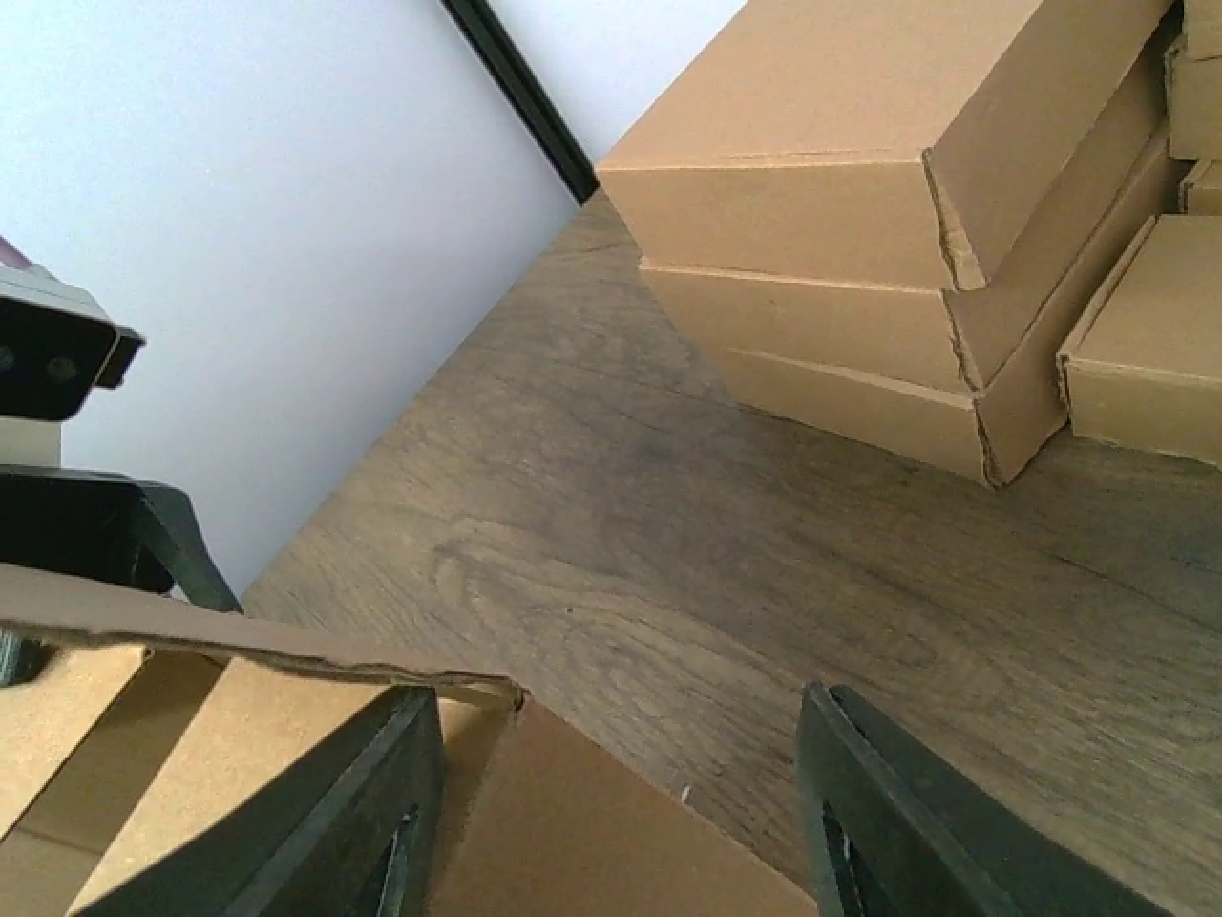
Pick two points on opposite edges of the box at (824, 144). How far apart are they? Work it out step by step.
Actual size: about 20.3 cm
Endpoints: (619, 144), (1077, 144)
Size in the image = 1077 - 619 = 458 px
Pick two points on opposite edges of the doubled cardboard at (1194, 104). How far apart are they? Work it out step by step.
Actual size: about 4.6 cm
Endpoints: (1194, 60), (1194, 159)
Size in the image = 159 - 60 = 99 px
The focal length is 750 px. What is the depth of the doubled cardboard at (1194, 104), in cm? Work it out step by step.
Distance = focal length * actual size / size in the image = 750 * 4.6 / 99 = 34.8 cm
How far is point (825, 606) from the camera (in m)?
0.374
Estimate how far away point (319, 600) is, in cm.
62.2
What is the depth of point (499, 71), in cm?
78.2
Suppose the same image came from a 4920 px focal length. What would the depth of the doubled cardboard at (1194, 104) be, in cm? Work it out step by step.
Distance = focal length * actual size / size in the image = 4920 * 4.6 / 99 = 228.6 cm
